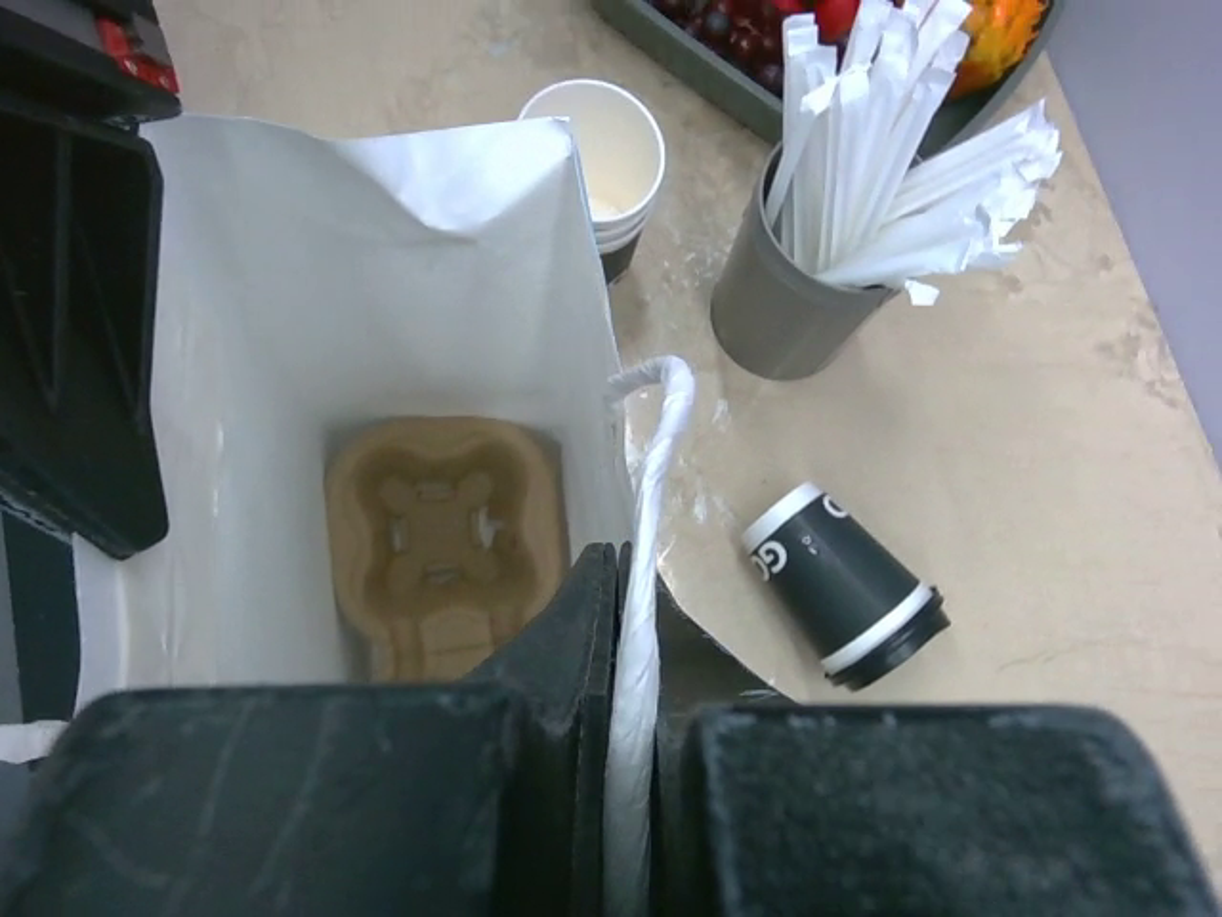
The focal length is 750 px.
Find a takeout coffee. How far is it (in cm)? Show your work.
Position in the image: (841, 581)
Opposite edges: (789, 495), (901, 663)
Apparent span = √((901 − 789)² + (663 − 495)²) = 202 px
True span ≈ 12.0 cm
Depth = focal length × true span / apparent span = 750 × 12.0 / 202 = 44.6 cm
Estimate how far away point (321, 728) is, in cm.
3.3
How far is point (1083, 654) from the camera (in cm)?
52.9
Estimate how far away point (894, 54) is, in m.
0.355
